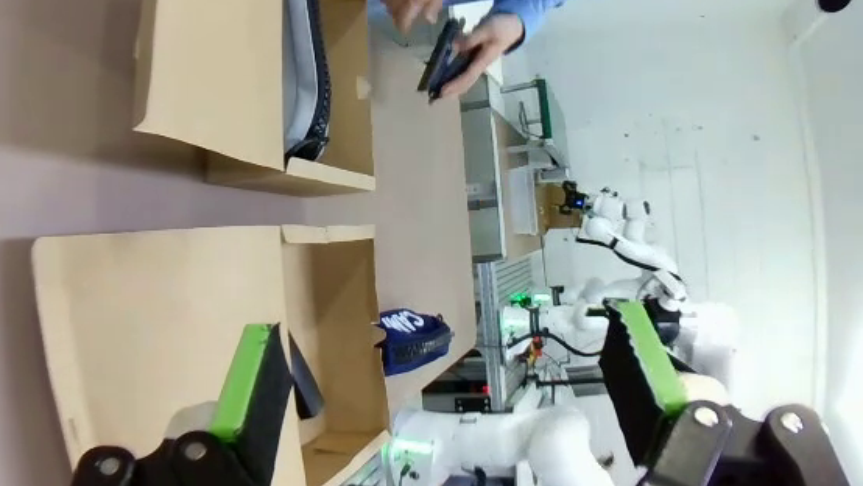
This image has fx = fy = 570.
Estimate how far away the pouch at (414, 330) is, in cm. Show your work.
Physical size ≈ 8.1 cm
Endpoints: (411, 311), (420, 366)
Size in pixels = √((420 − 411)² + (366 − 311)²) = 56 px
Distance from the camera = focal length × physical size / size in pixels = 570 × 8.1 / 56 = 82.4 cm
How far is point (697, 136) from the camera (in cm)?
336.6
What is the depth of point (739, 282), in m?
3.19
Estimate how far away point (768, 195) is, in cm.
318.1
